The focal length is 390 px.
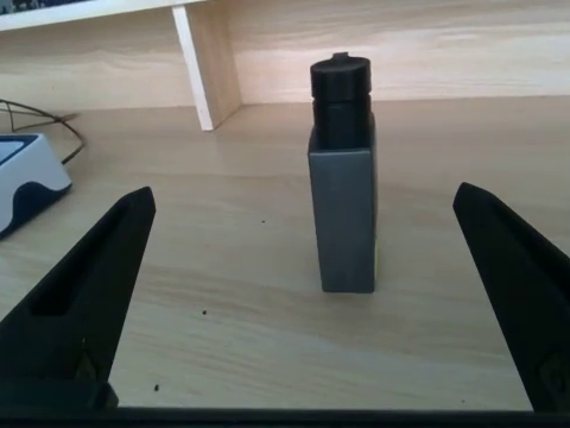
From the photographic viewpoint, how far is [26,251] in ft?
1.130

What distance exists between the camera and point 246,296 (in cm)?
26.1

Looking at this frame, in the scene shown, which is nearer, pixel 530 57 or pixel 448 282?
pixel 448 282

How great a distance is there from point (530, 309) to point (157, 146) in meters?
0.482

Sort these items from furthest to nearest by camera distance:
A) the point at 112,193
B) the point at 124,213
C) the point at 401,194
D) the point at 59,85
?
the point at 59,85 → the point at 112,193 → the point at 401,194 → the point at 124,213

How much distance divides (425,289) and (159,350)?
0.555 ft

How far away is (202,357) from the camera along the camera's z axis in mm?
226

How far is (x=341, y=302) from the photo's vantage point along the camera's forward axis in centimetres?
24.5

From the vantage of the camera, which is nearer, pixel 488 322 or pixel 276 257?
pixel 488 322

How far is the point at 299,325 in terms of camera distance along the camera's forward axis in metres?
0.235

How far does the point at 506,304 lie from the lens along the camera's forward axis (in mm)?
94

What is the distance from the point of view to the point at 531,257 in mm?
88

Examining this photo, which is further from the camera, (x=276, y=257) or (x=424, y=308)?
(x=276, y=257)

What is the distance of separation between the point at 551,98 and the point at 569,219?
0.238 meters

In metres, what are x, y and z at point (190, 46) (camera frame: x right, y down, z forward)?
(-0.116, -0.206, 0.473)

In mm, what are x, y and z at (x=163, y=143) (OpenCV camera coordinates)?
(-162, -94, 510)

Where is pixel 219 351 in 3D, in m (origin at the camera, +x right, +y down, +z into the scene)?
(-0.039, 0.081, 0.228)

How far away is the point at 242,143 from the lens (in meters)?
0.470

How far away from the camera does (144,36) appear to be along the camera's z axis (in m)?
0.575

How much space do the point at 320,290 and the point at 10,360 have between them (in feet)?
0.678

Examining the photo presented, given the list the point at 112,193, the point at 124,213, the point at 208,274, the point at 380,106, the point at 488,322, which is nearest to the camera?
the point at 124,213

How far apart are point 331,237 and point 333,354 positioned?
0.066 metres

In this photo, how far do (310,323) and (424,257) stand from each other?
0.308ft
